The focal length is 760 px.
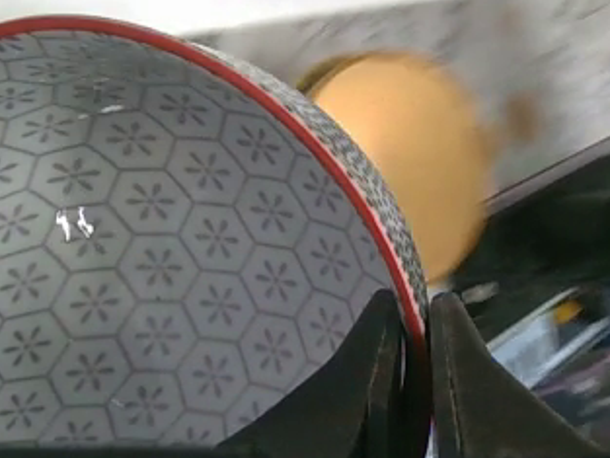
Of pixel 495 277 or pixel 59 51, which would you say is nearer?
pixel 59 51

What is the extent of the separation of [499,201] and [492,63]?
9.2 centimetres

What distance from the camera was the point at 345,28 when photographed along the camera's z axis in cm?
42.6

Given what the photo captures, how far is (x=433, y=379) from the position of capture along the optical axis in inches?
4.03

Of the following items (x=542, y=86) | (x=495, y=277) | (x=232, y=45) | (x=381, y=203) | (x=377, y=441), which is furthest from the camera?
(x=542, y=86)

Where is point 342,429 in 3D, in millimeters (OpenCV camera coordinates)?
(4, 22, 85)

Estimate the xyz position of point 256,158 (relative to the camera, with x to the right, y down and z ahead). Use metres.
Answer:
(-0.010, -0.015, 0.163)

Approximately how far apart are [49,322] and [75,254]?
0.055ft

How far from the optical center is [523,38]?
0.504 metres

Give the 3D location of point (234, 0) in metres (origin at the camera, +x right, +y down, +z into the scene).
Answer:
(-0.020, -0.066, 0.223)

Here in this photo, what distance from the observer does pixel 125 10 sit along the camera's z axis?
20.7 centimetres

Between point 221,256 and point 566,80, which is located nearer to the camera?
point 221,256

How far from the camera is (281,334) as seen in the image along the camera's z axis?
173mm

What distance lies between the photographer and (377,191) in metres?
0.135

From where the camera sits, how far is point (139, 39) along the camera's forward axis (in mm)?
136

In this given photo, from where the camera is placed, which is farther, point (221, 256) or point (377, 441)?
point (221, 256)

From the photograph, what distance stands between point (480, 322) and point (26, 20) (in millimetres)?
375

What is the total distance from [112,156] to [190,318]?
4.1 cm

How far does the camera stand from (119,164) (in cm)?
17.5

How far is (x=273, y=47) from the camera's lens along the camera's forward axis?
1.316 ft

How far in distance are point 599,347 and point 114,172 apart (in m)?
0.457

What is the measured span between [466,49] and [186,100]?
0.351 m

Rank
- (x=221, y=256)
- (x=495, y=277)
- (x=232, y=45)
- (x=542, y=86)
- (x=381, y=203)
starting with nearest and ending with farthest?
(x=381, y=203)
(x=221, y=256)
(x=232, y=45)
(x=495, y=277)
(x=542, y=86)
